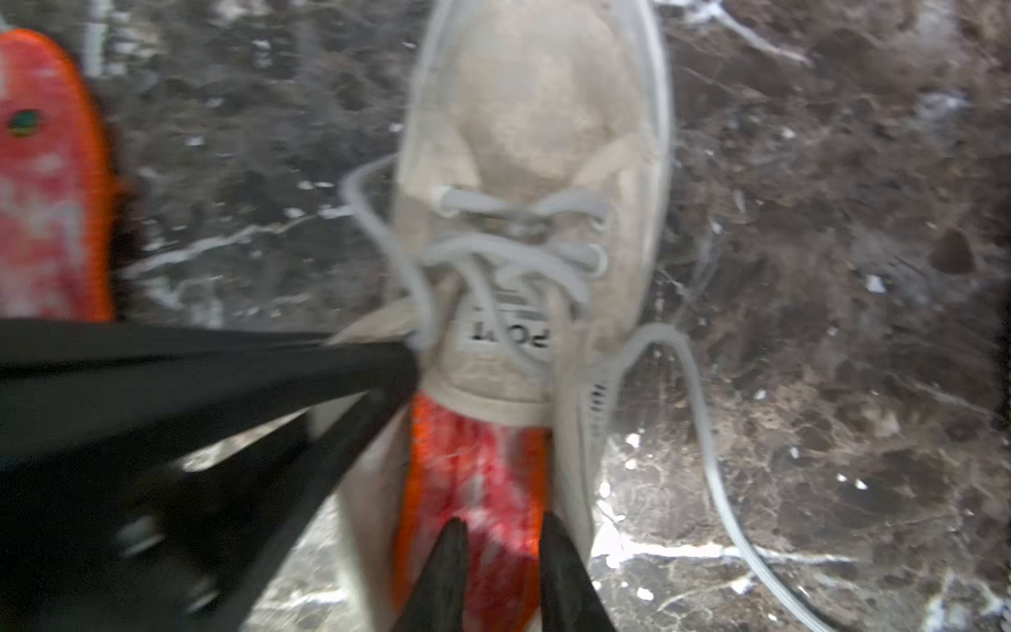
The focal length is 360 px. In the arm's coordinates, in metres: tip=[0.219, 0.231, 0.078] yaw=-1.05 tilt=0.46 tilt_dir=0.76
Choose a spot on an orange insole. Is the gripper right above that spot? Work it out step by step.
Orange insole: pixel (476, 471)
Going straight down, the gripper lands at: (509, 489)
Offset right in the image ~ -0.011 m
Offset up in the image ~ 0.005 m
Image right, in the arm's axes = (cos(yaw), sin(yaw)) = (cos(-1.05), sin(-1.05)) = (0.498, -0.867)
Image up, in the arm's axes = (-sin(yaw), cos(yaw)) = (0.867, 0.498)
Move = offset right * image right + offset up * image up = -0.011 * (0.498, -0.867) + 0.005 * (0.867, 0.498) = (-0.001, 0.012) m
Goal = tip + move = (0.219, 0.231) + (-0.001, 0.012) = (0.218, 0.243) m
Distance to move = sqrt((-0.001)**2 + 0.012**2) = 0.012 m
Lined up (within 0.02 m)? 0.012 < 0.02, so yes
